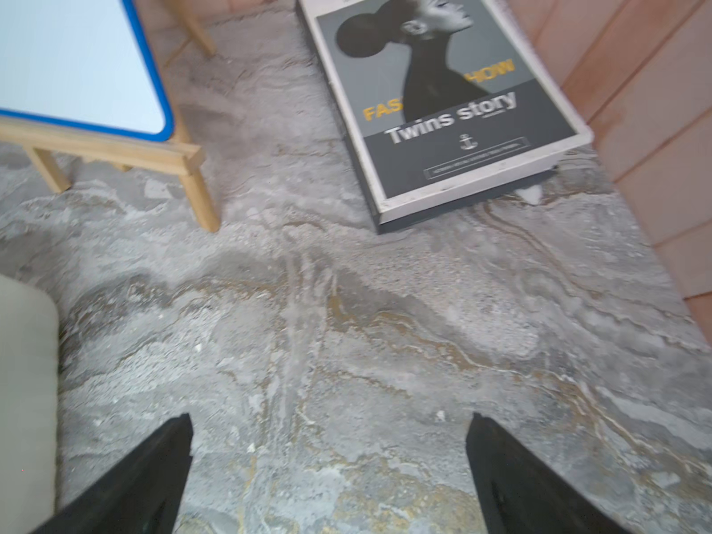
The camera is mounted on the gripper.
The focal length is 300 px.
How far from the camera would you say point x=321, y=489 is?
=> Approx. 21.4cm.
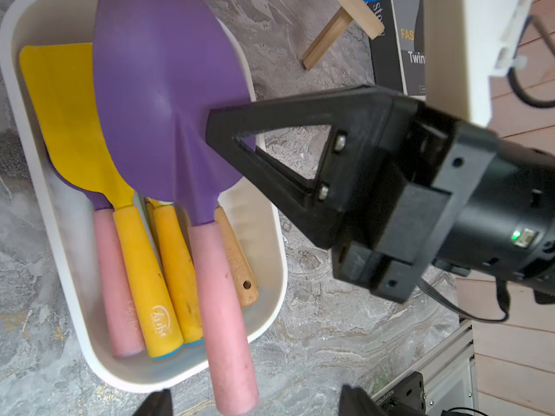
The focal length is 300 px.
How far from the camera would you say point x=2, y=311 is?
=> Approx. 18.9cm.
